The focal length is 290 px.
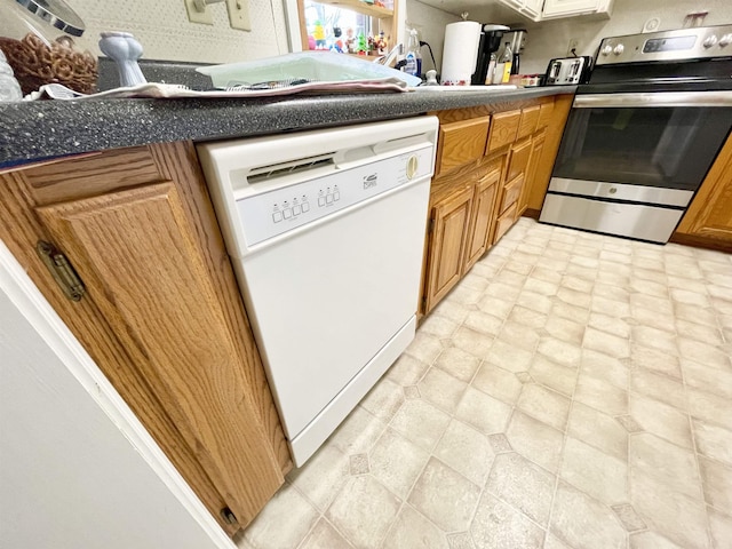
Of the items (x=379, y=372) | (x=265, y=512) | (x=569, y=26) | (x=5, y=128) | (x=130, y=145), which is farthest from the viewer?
(x=569, y=26)

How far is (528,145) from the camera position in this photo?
161 centimetres

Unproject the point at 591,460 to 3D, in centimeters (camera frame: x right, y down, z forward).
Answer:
(60, 50, 78)

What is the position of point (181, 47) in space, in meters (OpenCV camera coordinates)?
(-0.49, -0.60, 0.78)

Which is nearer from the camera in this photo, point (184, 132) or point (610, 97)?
point (184, 132)

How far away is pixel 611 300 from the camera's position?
1.36 meters

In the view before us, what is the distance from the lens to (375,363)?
0.86m

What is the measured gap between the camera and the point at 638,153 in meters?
1.65

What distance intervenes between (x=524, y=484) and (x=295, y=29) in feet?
4.95

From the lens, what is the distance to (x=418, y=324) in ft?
3.90

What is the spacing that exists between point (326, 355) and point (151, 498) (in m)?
0.34

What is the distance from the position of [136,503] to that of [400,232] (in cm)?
63

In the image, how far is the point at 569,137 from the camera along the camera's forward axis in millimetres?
1798

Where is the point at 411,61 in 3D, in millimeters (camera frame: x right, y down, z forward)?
(207, -978, 1348)

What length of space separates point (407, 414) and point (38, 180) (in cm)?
93

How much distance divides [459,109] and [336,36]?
72 cm

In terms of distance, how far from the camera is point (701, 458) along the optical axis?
2.56ft

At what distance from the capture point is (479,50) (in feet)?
5.80

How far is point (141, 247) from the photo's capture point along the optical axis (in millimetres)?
305

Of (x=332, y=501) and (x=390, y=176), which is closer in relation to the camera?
(x=390, y=176)

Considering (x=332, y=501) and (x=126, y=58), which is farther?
(x=332, y=501)

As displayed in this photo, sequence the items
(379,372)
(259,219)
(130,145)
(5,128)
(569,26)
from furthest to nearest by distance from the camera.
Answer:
(569,26) → (379,372) → (259,219) → (130,145) → (5,128)

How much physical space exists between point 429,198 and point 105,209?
28.7 inches
